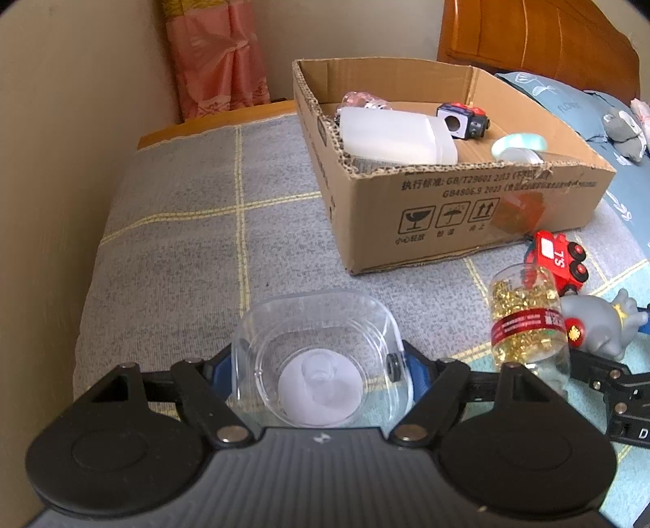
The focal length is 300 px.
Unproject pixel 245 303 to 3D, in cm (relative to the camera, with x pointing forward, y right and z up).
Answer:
(17.7, -4.6, -1.8)

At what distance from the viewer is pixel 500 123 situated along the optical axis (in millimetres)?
295

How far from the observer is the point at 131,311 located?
16.9 cm

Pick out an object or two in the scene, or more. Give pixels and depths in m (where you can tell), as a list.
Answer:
- pink curtain [219, 53]: 0.575 m
- pale green lid [517, 145]
- white bottle [394, 135]: 0.186 m
- clear plastic container [317, 358]
- small toy car [462, 116]: 0.243 m

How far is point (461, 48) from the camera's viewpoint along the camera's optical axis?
0.752 metres

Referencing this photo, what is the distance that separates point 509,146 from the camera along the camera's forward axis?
204 millimetres

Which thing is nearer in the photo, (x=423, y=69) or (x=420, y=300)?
(x=420, y=300)

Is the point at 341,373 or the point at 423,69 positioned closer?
the point at 341,373

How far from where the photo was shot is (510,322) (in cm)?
13.2

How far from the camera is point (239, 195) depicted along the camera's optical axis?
235 millimetres

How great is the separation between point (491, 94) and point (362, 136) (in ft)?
0.840

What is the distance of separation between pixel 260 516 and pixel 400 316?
148 millimetres

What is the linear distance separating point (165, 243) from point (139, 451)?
184 mm

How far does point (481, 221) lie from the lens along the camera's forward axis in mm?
170

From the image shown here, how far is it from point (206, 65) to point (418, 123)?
2.228 feet

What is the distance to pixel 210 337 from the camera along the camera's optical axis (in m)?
0.163

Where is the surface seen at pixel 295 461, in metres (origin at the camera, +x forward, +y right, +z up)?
(0.050, -0.005, -0.036)

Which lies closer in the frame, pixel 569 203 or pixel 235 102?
pixel 569 203
